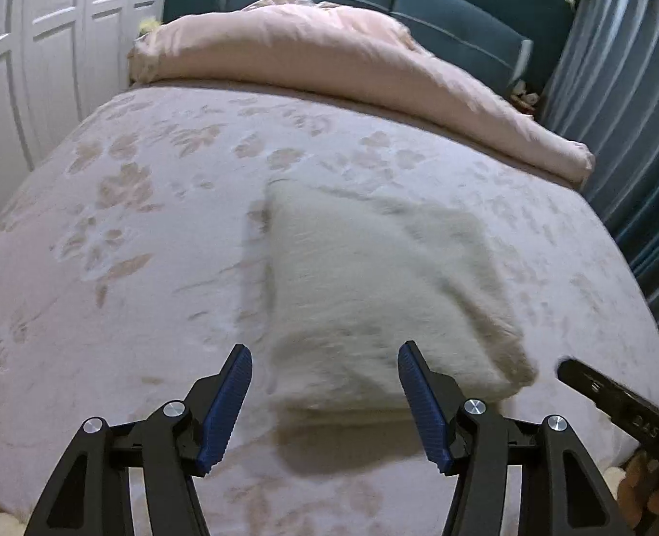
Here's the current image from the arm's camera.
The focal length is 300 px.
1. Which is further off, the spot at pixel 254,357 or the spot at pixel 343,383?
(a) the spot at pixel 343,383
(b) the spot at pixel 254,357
b
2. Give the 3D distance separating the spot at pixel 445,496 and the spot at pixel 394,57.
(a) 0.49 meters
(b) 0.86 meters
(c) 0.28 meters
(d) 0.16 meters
b
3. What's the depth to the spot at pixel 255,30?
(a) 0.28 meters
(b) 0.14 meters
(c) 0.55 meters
c
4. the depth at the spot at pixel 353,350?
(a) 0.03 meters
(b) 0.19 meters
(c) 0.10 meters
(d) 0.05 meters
b
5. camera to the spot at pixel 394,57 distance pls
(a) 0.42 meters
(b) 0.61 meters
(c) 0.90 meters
b
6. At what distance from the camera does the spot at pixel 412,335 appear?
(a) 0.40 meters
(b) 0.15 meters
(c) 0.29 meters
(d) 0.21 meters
d
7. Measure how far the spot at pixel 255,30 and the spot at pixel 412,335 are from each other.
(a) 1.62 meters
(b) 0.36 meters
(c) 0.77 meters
c
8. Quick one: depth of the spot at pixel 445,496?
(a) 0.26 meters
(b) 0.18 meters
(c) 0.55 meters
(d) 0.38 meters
b
